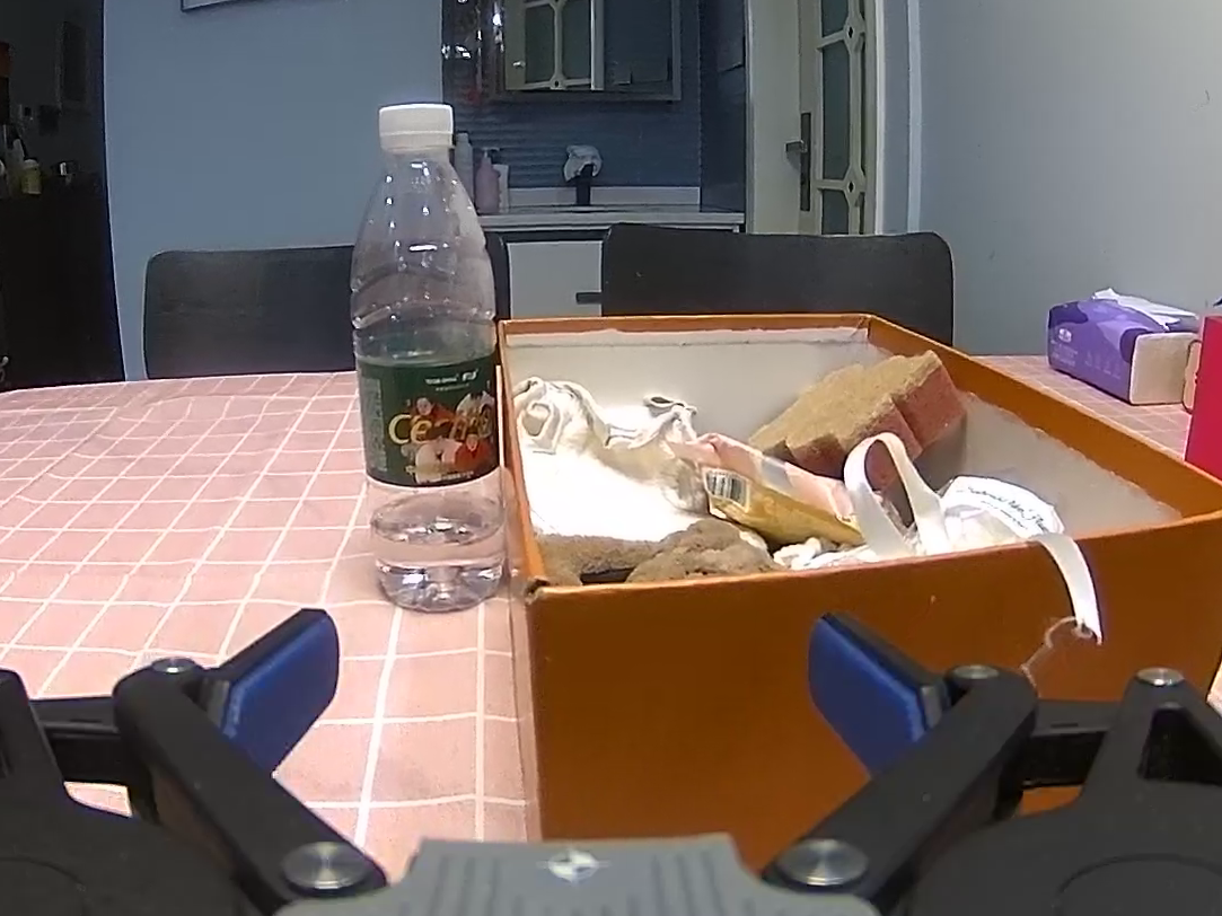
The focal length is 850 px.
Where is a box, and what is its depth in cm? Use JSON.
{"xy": [661, 705], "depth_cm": 17.5}
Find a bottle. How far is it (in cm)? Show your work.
Location: (423, 292)
Opposite edges: (416, 104), (434, 611)
Span in the image = sqrt((434 - 416)^2 + (611 - 104)^2) = 507 px
Physical span: about 22.2 cm
Depth = focal length * physical span / span in the image = 850 * 22.2 / 507 = 37.2 cm
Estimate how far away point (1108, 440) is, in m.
0.27
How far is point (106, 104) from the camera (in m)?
1.88
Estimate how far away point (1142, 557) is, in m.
0.20
